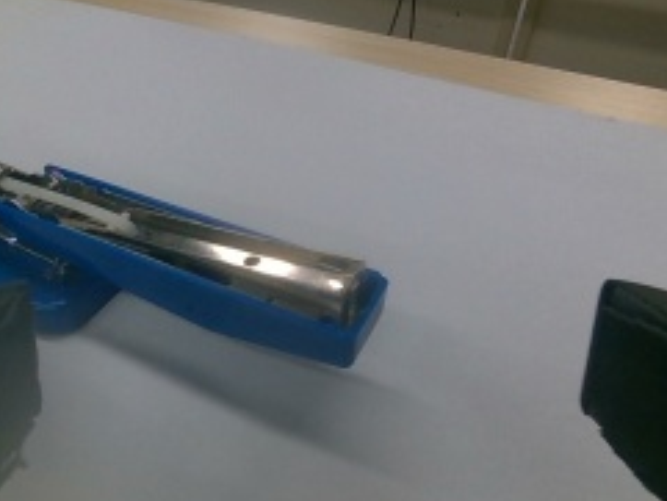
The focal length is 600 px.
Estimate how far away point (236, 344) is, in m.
0.175
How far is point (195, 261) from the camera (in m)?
0.152
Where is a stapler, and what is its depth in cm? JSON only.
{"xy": [87, 231], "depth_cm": 16.5}
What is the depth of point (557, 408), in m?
0.159
